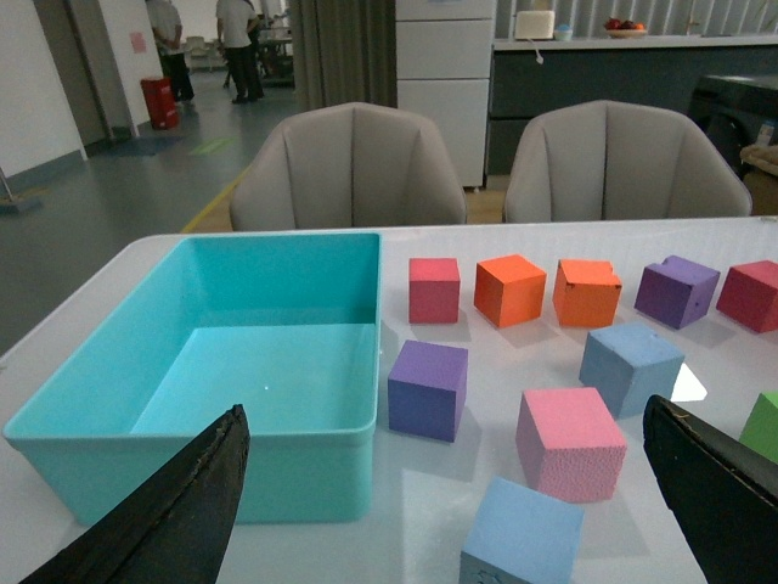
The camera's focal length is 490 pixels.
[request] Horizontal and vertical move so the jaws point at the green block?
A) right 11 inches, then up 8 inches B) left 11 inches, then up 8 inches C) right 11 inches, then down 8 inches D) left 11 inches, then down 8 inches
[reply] C)
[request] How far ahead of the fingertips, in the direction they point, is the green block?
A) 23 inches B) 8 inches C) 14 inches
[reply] B)
